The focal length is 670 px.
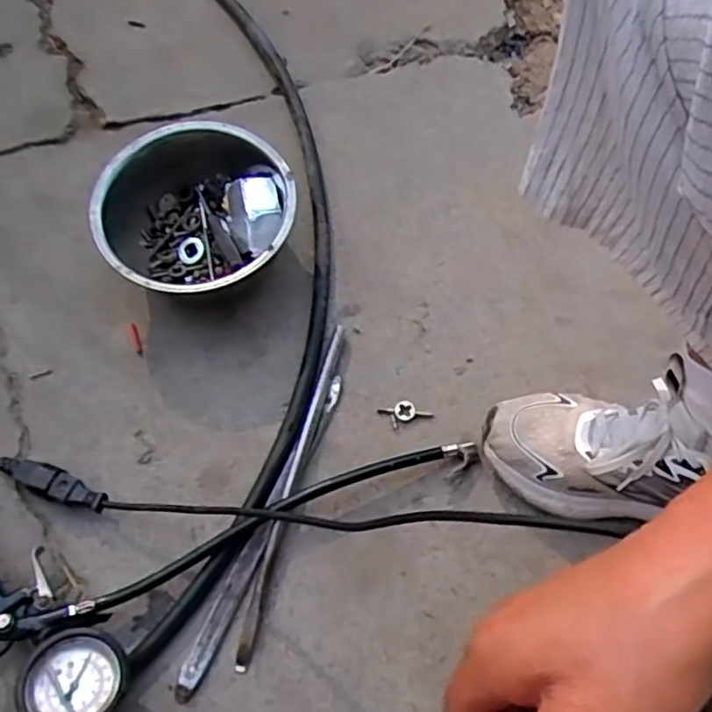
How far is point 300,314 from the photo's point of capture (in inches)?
25.75

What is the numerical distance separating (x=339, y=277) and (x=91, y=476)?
29.4cm

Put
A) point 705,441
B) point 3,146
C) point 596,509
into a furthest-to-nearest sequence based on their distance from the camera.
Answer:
point 3,146, point 596,509, point 705,441

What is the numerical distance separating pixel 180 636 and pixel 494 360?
0.363 meters

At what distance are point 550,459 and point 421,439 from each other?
0.119m

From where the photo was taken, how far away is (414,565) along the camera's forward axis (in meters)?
0.562

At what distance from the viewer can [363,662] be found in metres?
0.534

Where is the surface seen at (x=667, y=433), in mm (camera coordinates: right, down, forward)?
(227, 57, 490)

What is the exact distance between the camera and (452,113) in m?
0.764

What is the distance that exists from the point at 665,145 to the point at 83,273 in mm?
532

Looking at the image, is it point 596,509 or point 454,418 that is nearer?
point 596,509

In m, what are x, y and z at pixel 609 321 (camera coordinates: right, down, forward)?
(0.246, -0.034, 0.653)

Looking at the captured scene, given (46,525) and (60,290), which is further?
(60,290)

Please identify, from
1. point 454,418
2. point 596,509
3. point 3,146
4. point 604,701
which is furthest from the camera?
point 3,146

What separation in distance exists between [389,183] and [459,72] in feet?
0.648

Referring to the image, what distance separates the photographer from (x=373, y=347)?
0.642 metres

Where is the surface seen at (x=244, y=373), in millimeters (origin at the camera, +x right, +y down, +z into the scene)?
(-105, 16, 633)

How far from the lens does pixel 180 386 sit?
629 millimetres

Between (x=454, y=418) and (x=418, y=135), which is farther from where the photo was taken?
(x=418, y=135)

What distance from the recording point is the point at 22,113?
2.389ft

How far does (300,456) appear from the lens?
0.586 meters

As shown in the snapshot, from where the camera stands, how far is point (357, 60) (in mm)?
797

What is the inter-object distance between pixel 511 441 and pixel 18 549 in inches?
16.64
